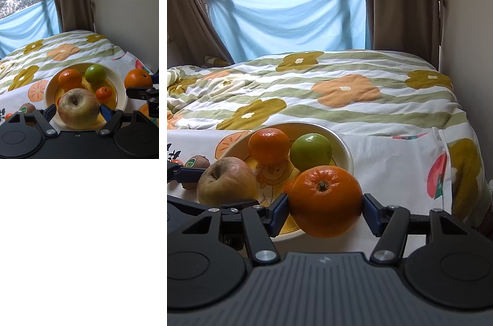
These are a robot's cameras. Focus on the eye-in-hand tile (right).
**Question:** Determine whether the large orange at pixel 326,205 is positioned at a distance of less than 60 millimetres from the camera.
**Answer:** No.

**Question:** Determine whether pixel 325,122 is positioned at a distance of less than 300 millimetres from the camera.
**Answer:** No.

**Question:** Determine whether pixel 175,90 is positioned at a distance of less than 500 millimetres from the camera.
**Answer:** No.

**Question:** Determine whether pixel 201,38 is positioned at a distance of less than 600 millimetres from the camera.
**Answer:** No.

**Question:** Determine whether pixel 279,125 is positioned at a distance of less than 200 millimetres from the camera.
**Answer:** No.

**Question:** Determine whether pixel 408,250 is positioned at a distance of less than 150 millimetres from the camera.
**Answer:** No.

